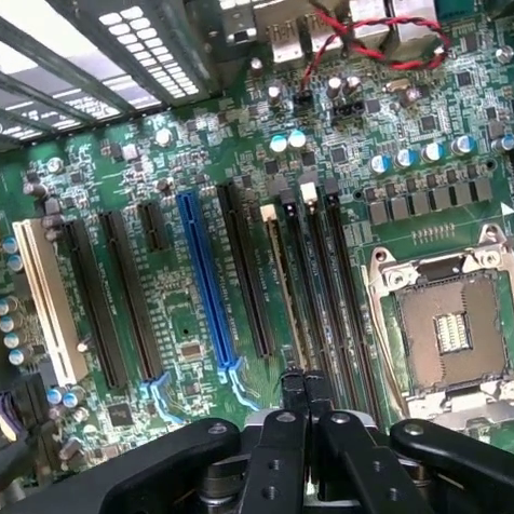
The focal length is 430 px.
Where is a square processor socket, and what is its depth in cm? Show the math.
Position in the image: (449, 318)
Endpoints: (442, 281), (463, 386)
Apparent size = sqrt((463 - 442)^2 + (386 - 281)^2) = 107 px
Real size ≈ 5.6 cm
Depth = focal length * real size / apparent size = 430 * 5.6 / 107 = 22.5 cm
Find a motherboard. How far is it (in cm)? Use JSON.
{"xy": [198, 251], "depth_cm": 21.1}
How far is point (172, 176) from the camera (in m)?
0.216
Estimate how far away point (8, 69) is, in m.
0.138
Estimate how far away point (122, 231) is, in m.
0.215
